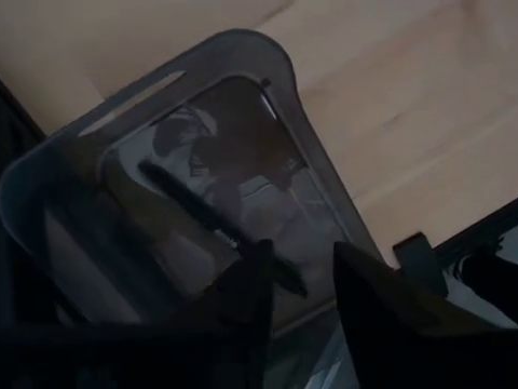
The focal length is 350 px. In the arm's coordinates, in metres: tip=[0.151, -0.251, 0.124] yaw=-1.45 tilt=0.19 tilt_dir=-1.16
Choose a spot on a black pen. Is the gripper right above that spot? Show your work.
Black pen: at (210, 225)
Where the gripper would land: (257, 173)
Gap right in the picture ≈ -0.032 m
Gap up in the picture ≈ -0.037 m
Picture right, in the arm's axes = (cos(yaw), sin(yaw)) = (cos(-1.45), sin(-1.45)) = (0.121, -0.993)
Picture up, in the arm's axes = (-sin(yaw), cos(yaw)) = (0.993, 0.121)
Move = gap right * picture right + gap up * picture up = -0.032 * (0.121, -0.993) + (-0.037) * (0.993, 0.121) = (-0.041, 0.027) m
Target = tip + move = (0.151, -0.251) + (-0.041, 0.027) = (0.110, -0.224) m
Distance to move = sqrt((-0.041)^2 + 0.027^2) = 0.049 m
Lined up (within 0.02 m)? 0.049 >= 0.02, so no
